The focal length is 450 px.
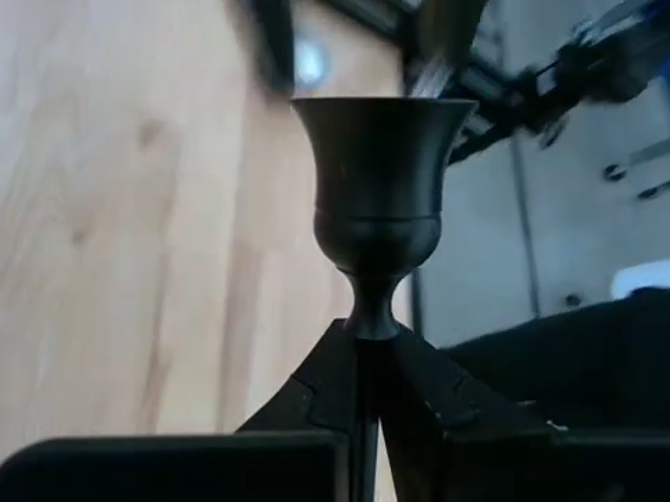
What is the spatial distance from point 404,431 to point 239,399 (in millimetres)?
252

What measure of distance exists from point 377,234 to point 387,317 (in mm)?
20

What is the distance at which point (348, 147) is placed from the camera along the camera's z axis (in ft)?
0.27

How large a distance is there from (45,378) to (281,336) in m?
0.15

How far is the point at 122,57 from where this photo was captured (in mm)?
319

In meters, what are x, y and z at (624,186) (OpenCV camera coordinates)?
(2.081, -0.467, 3.319)

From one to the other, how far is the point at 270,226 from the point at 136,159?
0.11 m

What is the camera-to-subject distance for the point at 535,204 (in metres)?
2.46

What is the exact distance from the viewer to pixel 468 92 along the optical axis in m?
0.60

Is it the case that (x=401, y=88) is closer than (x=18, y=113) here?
No

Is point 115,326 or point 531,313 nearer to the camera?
point 115,326

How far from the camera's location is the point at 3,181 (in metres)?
0.25

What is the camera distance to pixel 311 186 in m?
0.40

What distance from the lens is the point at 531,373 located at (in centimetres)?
83.0

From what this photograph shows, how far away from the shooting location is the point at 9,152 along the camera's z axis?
258mm

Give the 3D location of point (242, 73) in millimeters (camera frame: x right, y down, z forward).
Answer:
(-79, -152, 383)

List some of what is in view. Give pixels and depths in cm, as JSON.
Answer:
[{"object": "candle stick holder", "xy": [378, 197], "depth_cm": 8.3}]
